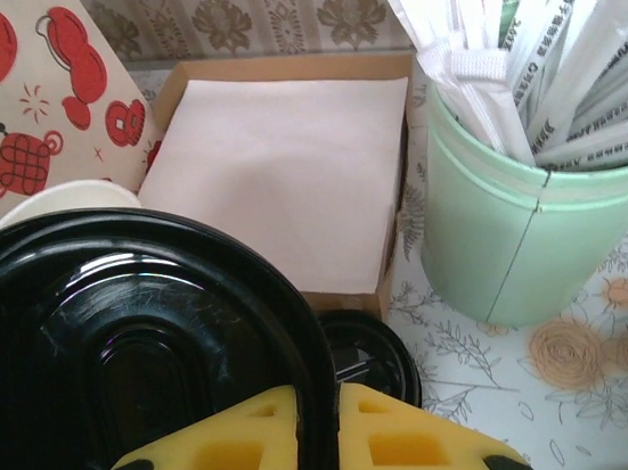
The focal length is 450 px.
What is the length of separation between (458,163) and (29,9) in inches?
10.36

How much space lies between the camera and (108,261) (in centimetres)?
9.3

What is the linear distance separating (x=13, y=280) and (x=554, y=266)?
8.56 inches

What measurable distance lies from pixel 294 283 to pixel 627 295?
8.24 inches

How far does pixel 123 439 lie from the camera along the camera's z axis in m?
0.106

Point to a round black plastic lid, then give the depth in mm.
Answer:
(115, 353), 103 mm

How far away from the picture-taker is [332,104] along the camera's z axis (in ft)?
1.189

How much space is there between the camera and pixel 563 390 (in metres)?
0.258

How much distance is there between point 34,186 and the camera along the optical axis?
269mm

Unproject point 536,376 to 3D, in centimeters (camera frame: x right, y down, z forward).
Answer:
(13.3, 8.5, 26.4)

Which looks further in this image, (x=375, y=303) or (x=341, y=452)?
(x=375, y=303)

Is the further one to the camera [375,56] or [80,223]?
[375,56]

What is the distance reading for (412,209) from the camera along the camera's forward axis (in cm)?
33.9

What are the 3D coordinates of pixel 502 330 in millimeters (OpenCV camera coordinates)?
(120, 61, 282)

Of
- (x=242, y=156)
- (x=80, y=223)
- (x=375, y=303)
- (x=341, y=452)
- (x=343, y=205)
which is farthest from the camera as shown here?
(x=242, y=156)

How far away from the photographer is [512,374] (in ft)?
0.877

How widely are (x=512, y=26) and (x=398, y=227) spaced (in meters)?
0.161

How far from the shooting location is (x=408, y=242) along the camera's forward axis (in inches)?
12.82
